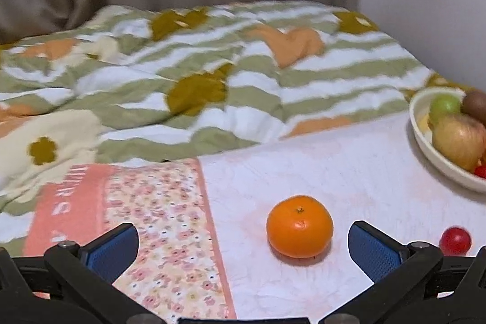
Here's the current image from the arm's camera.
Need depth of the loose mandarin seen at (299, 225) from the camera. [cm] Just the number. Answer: 26.9
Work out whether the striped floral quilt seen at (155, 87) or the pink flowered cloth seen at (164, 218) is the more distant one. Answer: striped floral quilt
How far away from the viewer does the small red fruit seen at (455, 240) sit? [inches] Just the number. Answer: 10.5
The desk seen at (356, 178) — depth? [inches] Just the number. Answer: 14.0
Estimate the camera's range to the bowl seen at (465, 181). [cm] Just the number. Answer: 31.9
